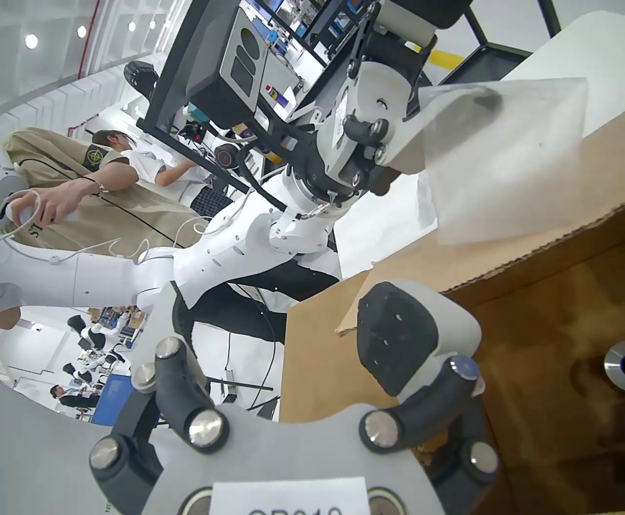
Query: Check if the surface at (327, 415) is closer to camera than the surface at (237, 308). Answer yes or no.
Result: yes
Query: Say whether the surface at (540, 329) sits closer to the lens than the surface at (165, 88) does. Answer yes or no.
Result: yes
Query: The surface at (143, 414) or the surface at (371, 168), farther from camera?
Result: the surface at (371, 168)
Query: Find the distance between the surface at (371, 168) and the surface at (143, 414). Measure in centimeters.
Result: about 15.3 centimetres
Query: Please report the distance between the lens and the surface at (181, 459). Measure in centimeters.
Result: about 5.4 centimetres
